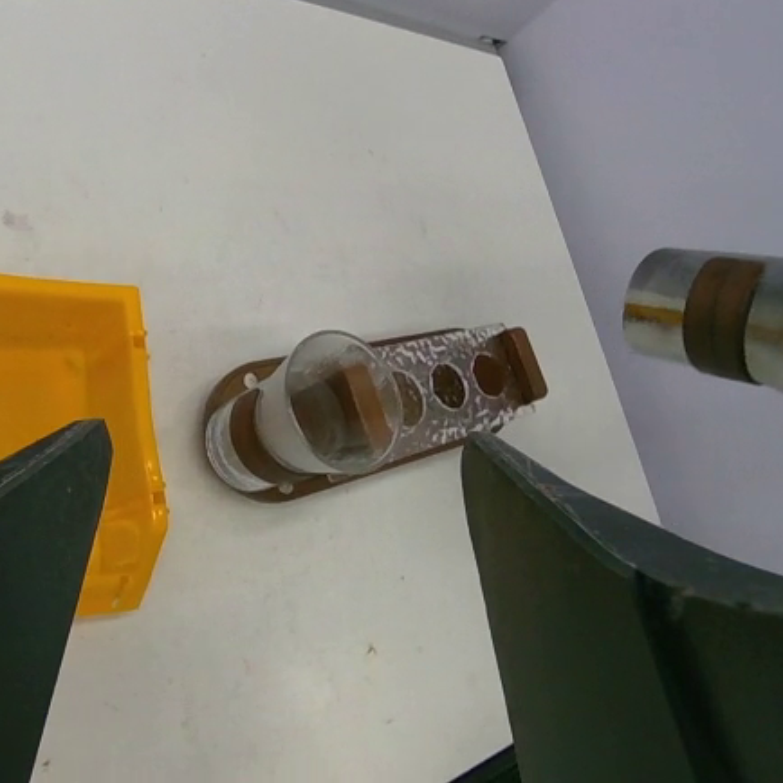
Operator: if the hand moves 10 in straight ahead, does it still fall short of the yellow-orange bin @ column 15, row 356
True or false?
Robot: False
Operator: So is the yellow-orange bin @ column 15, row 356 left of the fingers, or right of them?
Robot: Confirmed: left.
